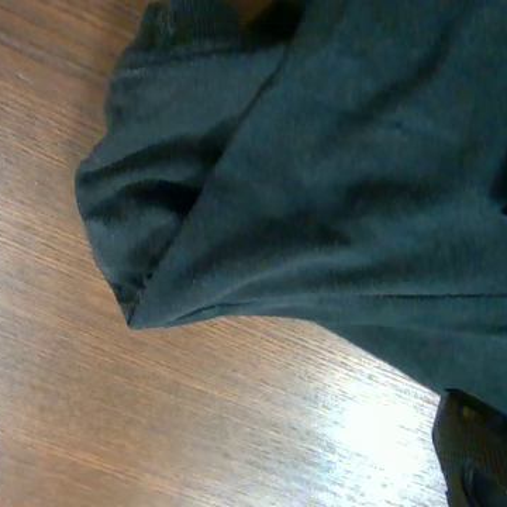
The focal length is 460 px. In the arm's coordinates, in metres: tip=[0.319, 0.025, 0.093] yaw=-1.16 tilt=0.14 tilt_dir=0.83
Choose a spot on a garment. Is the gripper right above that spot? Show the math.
Garment: pixel (376, 173)
Where the gripper would land: (227, 265)
Offset right in the picture ~ 0.056 m
Offset up in the picture ~ 0.037 m
Picture right, in the arm's axes = (cos(yaw), sin(yaw)) = (cos(-1.16), sin(-1.16)) = (0.399, -0.917)
Picture up, in the arm's axes = (-sin(yaw), cos(yaw)) = (0.917, 0.399)
Move = offset right * picture right + offset up * picture up = 0.056 * (0.399, -0.917) + 0.037 * (0.917, 0.399) = (0.056, -0.037) m
Goal = tip + move = (0.319, 0.025) + (0.056, -0.037) = (0.375, -0.012) m
Distance to move = sqrt(0.056**2 + (-0.037)**2) = 0.067 m
Lined up (within 0.02 m)? 0.067 >= 0.02, so no
